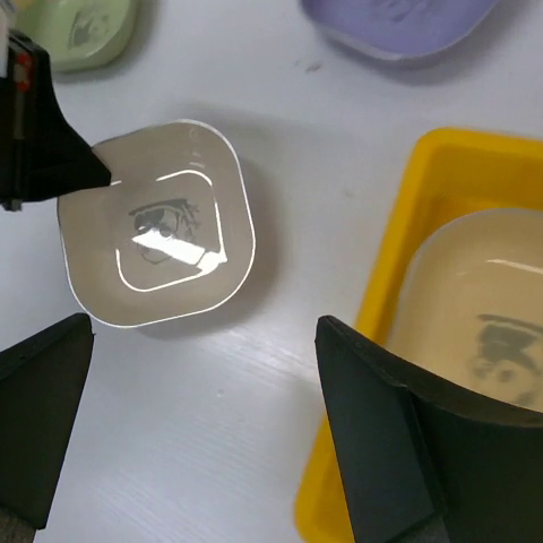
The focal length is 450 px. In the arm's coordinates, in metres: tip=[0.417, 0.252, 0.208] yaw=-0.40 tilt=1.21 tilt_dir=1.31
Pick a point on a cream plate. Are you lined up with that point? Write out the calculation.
Cream plate: pixel (499, 322)
Where the gripper would land, going straight down: (304, 371)
Offset right in the picture ≈ 0.118 m
Offset up in the picture ≈ 0.022 m
Picture right, in the arm's axes = (cos(yaw), sin(yaw)) = (cos(-0.40), sin(-0.40)) = (0.921, -0.389)
Picture up, in the arm's axes = (-sin(yaw), cos(yaw)) = (0.389, 0.921)
Move = offset right · picture right + offset up · picture up = 0.118 · (0.921, -0.389) + 0.022 · (0.389, 0.921) = (0.117, -0.026) m
New position = tip + move = (0.417, 0.252) + (0.117, -0.026) = (0.534, 0.226) m
Length of the move = √(0.117² + (-0.026)²) = 0.120 m
Lined up (within 0.02 m)? 0.120 ≥ 0.02, so no
